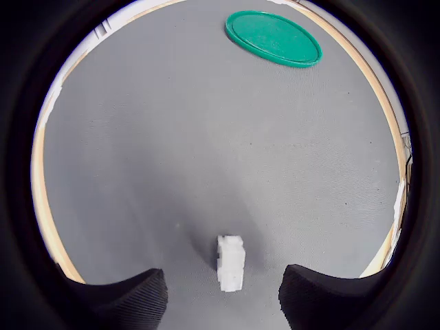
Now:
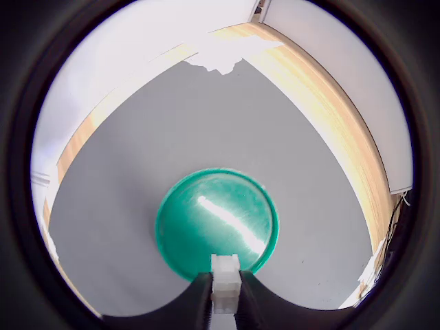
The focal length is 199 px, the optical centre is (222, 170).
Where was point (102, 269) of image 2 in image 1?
[126, 58]
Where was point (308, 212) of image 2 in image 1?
[339, 62]
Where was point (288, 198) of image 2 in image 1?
[323, 46]
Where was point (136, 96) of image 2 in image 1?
out of view
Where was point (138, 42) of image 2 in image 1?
out of view
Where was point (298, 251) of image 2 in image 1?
[340, 79]
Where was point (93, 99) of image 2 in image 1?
out of view
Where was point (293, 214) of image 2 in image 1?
[328, 54]
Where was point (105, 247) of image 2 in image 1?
[156, 34]
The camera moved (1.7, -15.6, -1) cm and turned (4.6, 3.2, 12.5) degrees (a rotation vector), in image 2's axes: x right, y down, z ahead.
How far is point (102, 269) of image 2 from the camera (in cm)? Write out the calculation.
Same point in image 1: (126, 58)
Lens distortion: too large to triangulate
Estimated depth: about 11.2 cm
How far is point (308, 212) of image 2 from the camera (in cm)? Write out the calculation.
Same point in image 1: (339, 62)
Lens distortion: too large to triangulate
Estimated depth: about 13.9 cm
